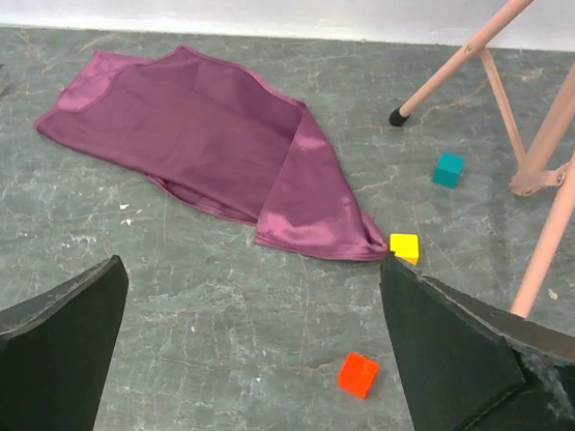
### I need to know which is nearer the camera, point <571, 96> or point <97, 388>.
Point <97, 388>.

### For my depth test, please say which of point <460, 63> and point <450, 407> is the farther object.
Point <460, 63>.

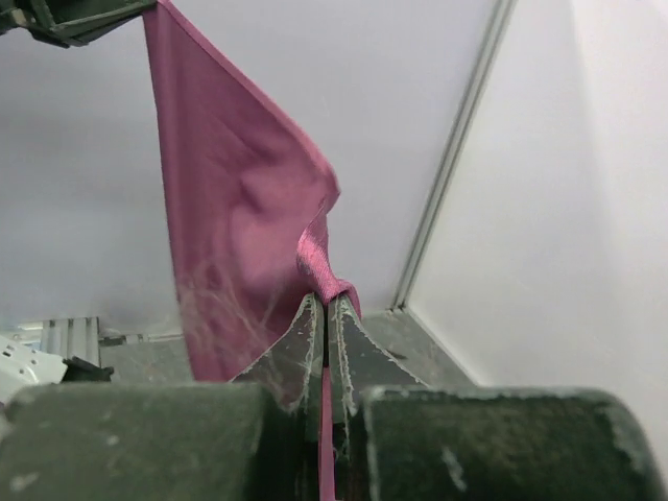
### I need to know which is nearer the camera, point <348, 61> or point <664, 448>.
Point <664, 448>.

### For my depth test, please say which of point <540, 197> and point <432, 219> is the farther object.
Point <432, 219>.

